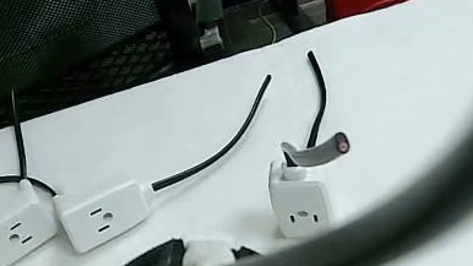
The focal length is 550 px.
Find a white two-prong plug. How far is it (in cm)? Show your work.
Location: (298, 189)
Endpoints: (272, 203), (326, 190)
Size in pixels = sqrt((326 - 272)^2 + (203 - 190)^2) = 56 px
True size ≈ 2.8 cm
Depth = focal length * true size / size in pixels = 550 * 2.8 / 56 = 27.5 cm
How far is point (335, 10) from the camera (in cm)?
111.7
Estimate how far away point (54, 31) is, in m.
0.641
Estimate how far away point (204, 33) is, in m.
0.688
